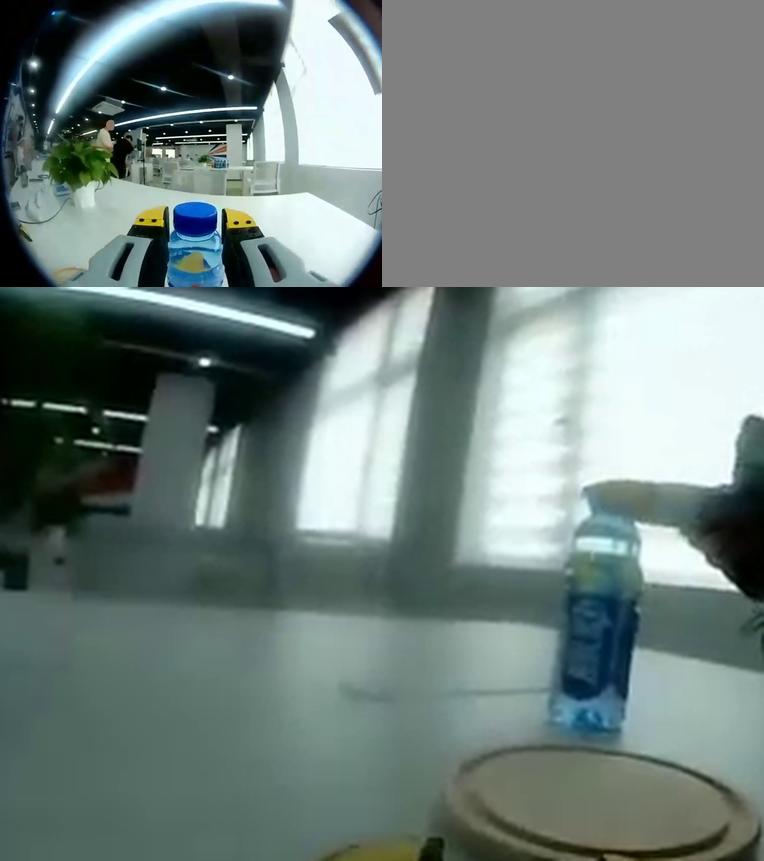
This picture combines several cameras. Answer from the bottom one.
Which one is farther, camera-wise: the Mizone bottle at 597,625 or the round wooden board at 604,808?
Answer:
the Mizone bottle
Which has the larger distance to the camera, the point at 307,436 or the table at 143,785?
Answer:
the point at 307,436
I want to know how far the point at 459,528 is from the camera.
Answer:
8 feet
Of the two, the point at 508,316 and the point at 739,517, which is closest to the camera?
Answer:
the point at 739,517
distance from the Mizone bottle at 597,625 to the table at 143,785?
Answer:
1 foot
